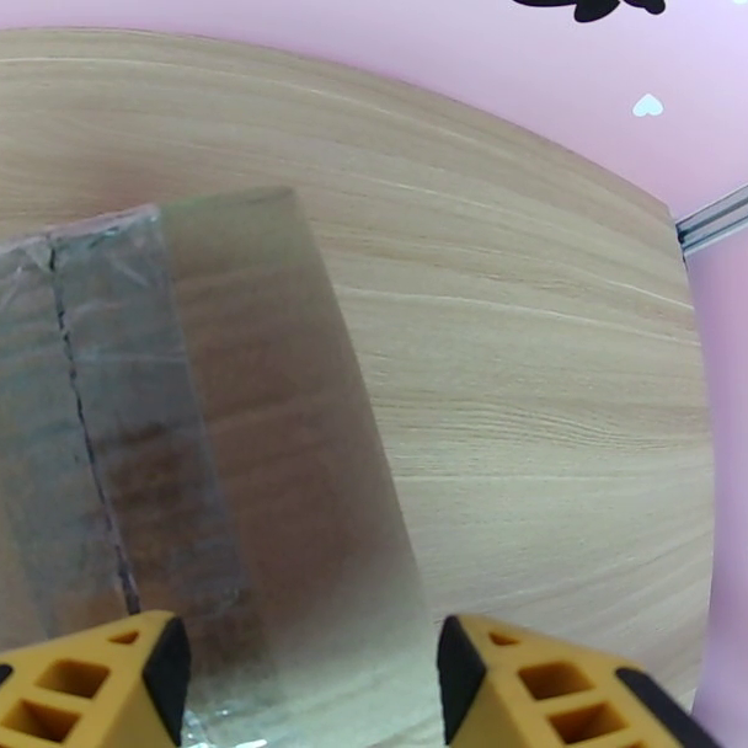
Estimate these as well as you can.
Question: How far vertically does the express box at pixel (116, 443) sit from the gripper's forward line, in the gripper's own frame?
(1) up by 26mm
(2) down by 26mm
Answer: (1)

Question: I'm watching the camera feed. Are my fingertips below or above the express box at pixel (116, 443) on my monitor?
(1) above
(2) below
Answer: (2)

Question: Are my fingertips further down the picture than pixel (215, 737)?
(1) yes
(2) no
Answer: (2)

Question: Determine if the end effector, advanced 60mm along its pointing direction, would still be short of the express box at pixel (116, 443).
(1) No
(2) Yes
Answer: (1)

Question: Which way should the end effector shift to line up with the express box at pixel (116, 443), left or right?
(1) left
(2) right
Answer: (1)

